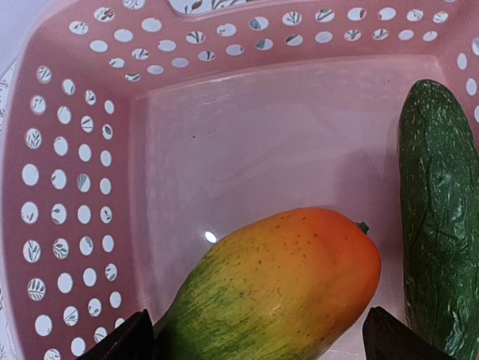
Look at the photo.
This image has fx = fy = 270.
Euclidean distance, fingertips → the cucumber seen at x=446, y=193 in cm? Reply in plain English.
The cucumber seen at x=446, y=193 is 8.7 centimetres away.

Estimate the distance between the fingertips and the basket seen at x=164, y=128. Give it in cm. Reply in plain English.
The fingertips are 11.4 centimetres from the basket seen at x=164, y=128.

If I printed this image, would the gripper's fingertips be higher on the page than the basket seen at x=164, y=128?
No.

